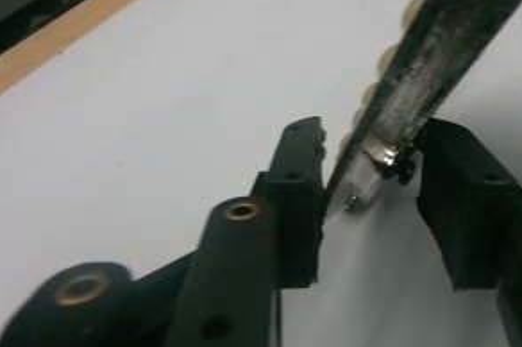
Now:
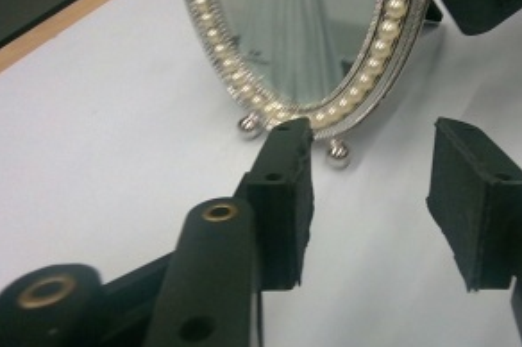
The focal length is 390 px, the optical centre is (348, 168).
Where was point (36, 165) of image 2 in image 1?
[47, 239]
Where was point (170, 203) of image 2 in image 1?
hidden
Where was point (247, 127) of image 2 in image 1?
hidden
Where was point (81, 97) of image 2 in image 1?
[99, 139]
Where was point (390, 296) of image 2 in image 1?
out of view
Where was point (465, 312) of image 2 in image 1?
out of view
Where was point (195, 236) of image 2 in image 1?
on the gripper
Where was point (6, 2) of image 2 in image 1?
out of view
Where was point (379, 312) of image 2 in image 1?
out of view
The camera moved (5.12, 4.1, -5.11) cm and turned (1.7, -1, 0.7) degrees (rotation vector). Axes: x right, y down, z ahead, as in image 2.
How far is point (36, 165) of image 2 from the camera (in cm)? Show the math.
Match in image 1: (47, 239)
Lens distortion: small
With the camera's turn undone = (47, 239) rotated by (-1.7, 1, -0.7) degrees = (57, 254)
Parallax in y = 254 - 165 = 89 px
Pixels from centre = 254 - 168 = 86 px
Depth = (focal length × move down - pixels from centre × move ahead) / parallax = (390 × 4.1 - 86 × (-5.11)) / 89 = (1599 - (-439.46)) / 89 = 2038.46 / 89 = 22.9 cm
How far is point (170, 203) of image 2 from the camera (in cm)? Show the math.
Match in image 1: hidden, so can't triangulate
Estimated depth ≈ 19.4 cm
